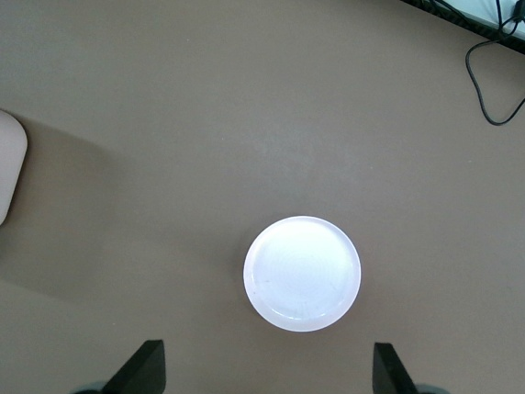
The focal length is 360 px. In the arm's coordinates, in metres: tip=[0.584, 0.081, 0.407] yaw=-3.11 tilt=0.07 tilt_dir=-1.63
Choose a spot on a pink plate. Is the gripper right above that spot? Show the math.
Pink plate: pixel (302, 273)
Where the gripper would land: (285, 248)
Error right in the image ~ 0.027 m
Error up in the image ~ -0.041 m
Image right, in the arm's axes = (cos(yaw), sin(yaw)) = (cos(-3.11), sin(-3.11)) = (-1.000, -0.032)
Image up, in the arm's axes = (-sin(yaw), cos(yaw)) = (0.032, -1.000)
Move = error right * image right + error up * image up = 0.027 * (-1.000, -0.032) + (-0.041) * (0.032, -1.000) = (-0.028, 0.040) m
Goal = tip + move = (0.584, 0.081) + (-0.028, 0.040) = (0.556, 0.121) m
Distance to move = sqrt((-0.028)**2 + 0.040**2) = 0.049 m
Lined up (within 0.02 m)? 0.049 >= 0.02, so no
